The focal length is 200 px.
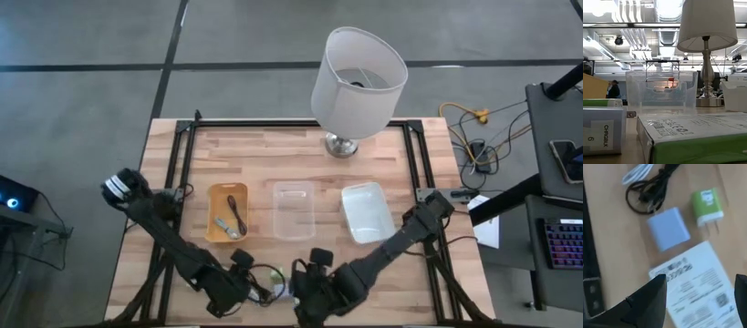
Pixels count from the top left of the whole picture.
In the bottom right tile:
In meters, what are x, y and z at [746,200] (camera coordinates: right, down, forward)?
(0.109, -0.062, 0.257)

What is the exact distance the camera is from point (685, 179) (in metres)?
0.266

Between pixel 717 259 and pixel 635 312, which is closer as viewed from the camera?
pixel 635 312

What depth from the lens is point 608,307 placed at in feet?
0.824

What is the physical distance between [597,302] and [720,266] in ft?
0.483

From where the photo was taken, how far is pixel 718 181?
26.3 centimetres

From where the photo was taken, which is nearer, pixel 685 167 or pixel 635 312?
pixel 635 312

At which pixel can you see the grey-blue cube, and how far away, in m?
[668,227], 0.233 m

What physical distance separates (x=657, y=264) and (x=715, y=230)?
3.46 inches

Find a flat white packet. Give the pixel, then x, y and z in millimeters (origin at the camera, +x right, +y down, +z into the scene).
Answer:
[696, 294], at (37, 57, 229)

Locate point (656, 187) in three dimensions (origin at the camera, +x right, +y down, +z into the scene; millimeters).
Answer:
(-10, -75, 260)

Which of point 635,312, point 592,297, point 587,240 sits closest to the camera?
point 635,312

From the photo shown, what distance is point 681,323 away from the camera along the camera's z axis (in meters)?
0.225

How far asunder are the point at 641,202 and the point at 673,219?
57mm

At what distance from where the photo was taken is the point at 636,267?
0.255m

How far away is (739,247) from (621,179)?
0.591ft

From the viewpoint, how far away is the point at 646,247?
0.845ft

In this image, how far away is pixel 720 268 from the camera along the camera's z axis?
0.764ft

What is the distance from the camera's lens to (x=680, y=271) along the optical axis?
23.4 centimetres
